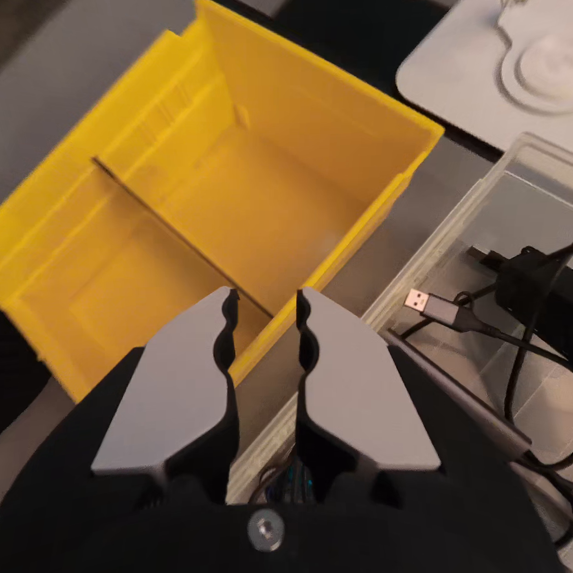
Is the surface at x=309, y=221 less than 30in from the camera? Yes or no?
Yes.
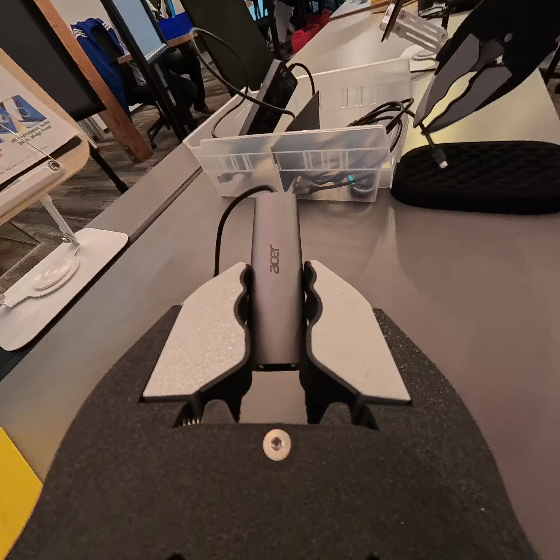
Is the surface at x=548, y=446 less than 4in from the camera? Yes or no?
No.
